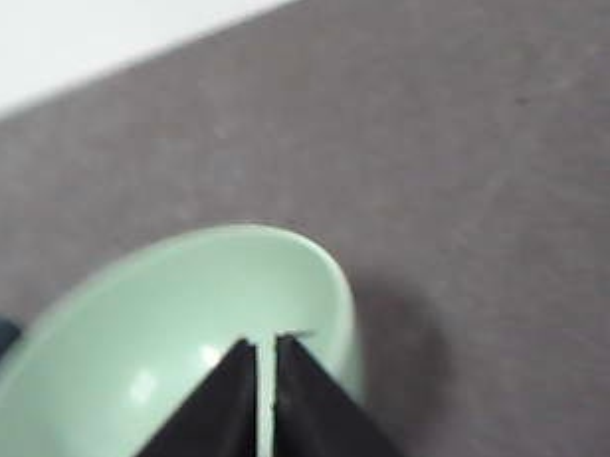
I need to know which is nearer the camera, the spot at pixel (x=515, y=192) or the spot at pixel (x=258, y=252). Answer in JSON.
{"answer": "spot at pixel (x=258, y=252)"}
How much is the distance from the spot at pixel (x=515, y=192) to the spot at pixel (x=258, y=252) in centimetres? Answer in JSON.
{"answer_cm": 12.3}
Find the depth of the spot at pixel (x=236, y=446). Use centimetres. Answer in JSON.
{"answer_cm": 9.6}
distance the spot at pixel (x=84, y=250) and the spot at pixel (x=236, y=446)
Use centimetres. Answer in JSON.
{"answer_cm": 42.4}
